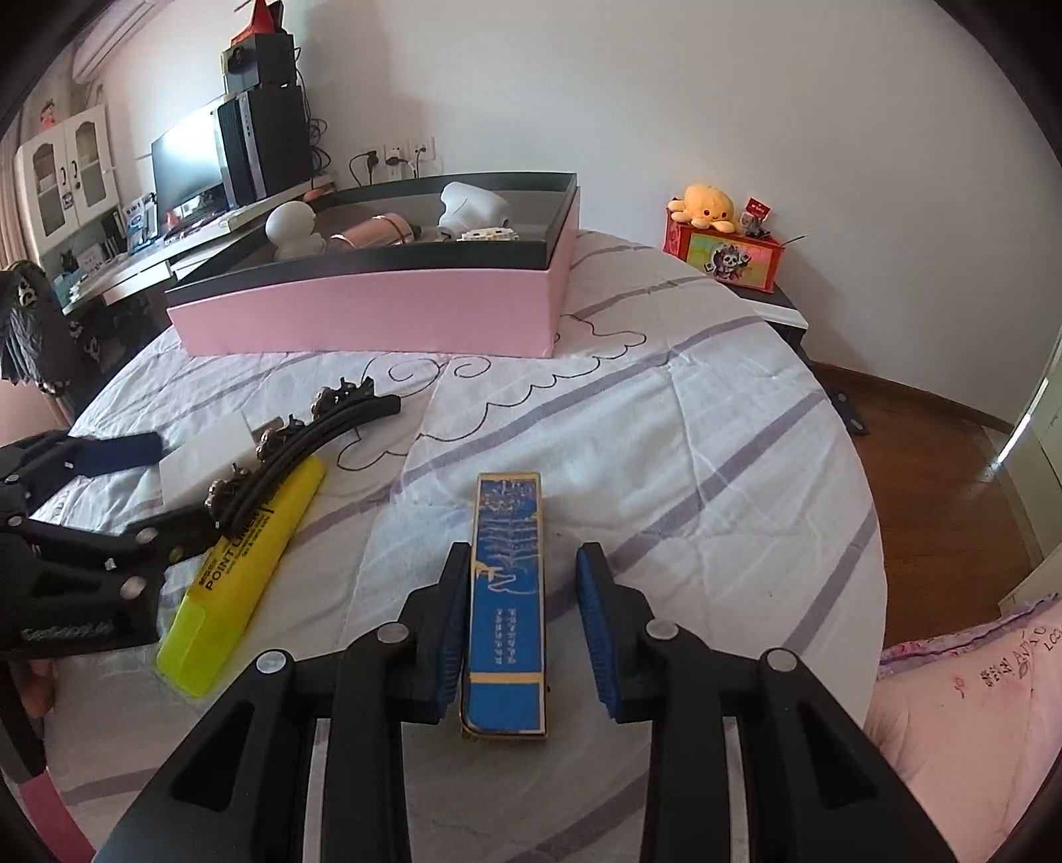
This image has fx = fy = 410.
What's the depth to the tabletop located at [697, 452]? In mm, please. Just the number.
146
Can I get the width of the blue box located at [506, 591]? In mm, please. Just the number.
18
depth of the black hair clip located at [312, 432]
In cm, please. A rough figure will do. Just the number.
14
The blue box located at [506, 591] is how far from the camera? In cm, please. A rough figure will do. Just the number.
10
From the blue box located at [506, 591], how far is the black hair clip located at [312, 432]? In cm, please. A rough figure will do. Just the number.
10
